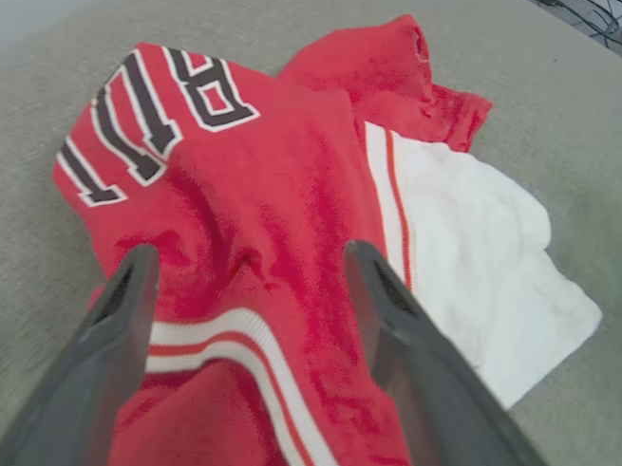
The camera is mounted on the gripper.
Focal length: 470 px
Input: Please tell me the depth of point x=73, y=53 as seen from the camera. Report lengths in mm. Roughly is fine. Answer in a sentence.
Output: The distance from the camera to point x=73, y=53 comes out to 264 mm.
Input: Can you estimate how far point x=68, y=220 is from point x=602, y=319 in mm? Roughly is fine. Tell me briefly.
Output: The distance separating point x=602, y=319 and point x=68, y=220 is roughly 305 mm.
Input: What's the camera's distance to point x=96, y=46 in mm? Roughly is fine. Tell me briefly.
Output: Point x=96, y=46 lies at roughly 272 mm from the camera.
Input: How far away does point x=68, y=220 sit from the point where this was shot in mm? Roughly is fine. Tell me briefly.
Output: Along the camera's viewing axis, point x=68, y=220 is 216 mm out.
Input: Could you estimate how far point x=602, y=319 is from the camera in mm? Roughly is fine. Answer in a sentence.
Output: Relative to the camera, point x=602, y=319 sits at a depth of 303 mm.
Input: Any idea how far point x=96, y=46 is from point x=304, y=399 in mm? Roughly is fine. Tell me briefly.
Output: Straight-line distance, point x=96, y=46 to point x=304, y=399: 243 mm.
